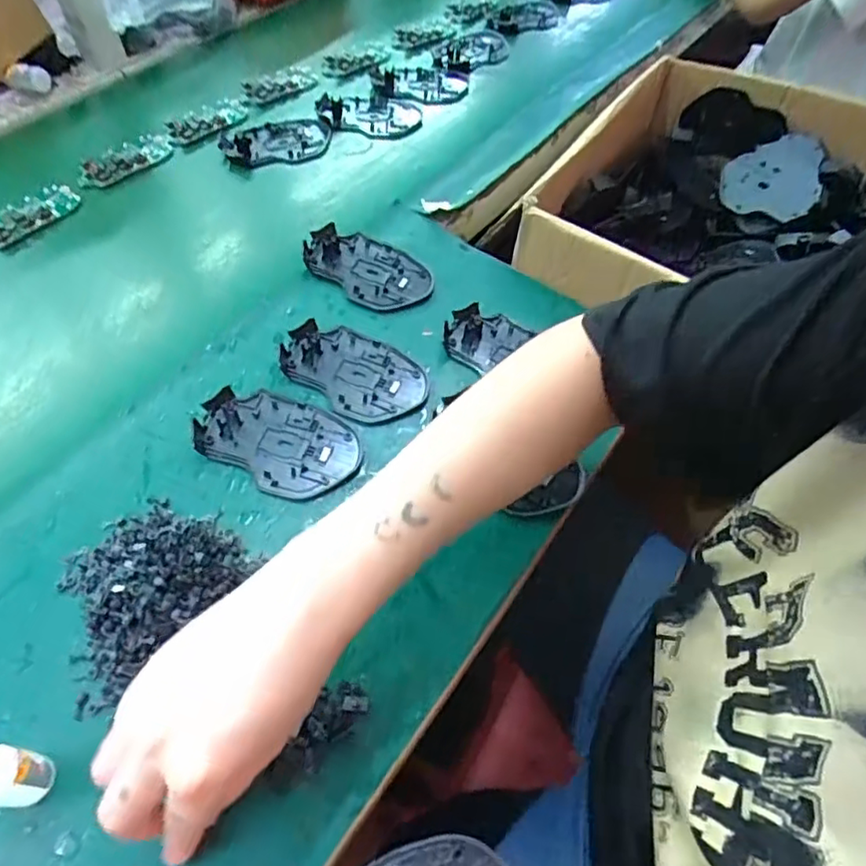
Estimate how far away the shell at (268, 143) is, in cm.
64.5
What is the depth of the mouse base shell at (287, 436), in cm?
42.4
